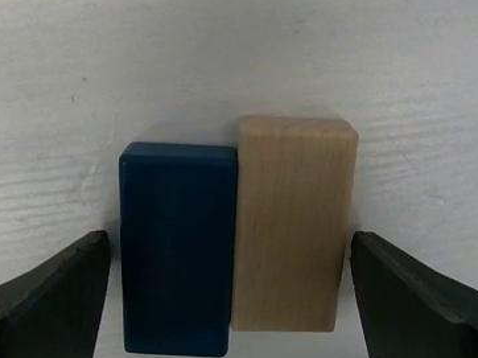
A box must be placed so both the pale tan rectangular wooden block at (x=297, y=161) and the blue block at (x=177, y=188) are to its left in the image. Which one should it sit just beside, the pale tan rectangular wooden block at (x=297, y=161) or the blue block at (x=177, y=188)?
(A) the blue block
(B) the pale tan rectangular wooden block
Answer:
(B)
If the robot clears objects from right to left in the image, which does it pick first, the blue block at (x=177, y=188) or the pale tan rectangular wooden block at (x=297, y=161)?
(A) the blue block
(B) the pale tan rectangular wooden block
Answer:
(B)
